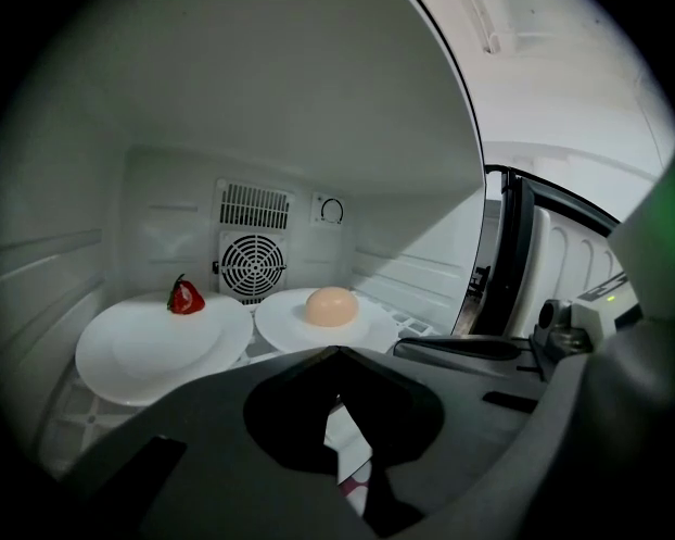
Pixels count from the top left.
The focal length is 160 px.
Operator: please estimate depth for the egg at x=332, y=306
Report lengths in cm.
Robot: approximately 15.0 cm
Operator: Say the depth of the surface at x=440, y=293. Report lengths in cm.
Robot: approximately 19.3 cm
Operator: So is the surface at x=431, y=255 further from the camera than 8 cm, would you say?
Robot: yes
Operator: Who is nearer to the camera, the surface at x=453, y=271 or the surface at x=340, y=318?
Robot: the surface at x=340, y=318
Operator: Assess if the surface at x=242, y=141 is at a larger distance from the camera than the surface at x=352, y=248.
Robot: no
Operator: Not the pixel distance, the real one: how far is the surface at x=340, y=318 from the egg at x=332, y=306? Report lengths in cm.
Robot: approximately 1.5 cm
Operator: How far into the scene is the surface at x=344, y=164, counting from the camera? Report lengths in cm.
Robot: approximately 16.3 cm
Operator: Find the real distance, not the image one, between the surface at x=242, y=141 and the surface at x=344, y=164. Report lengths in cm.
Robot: approximately 10.8 cm
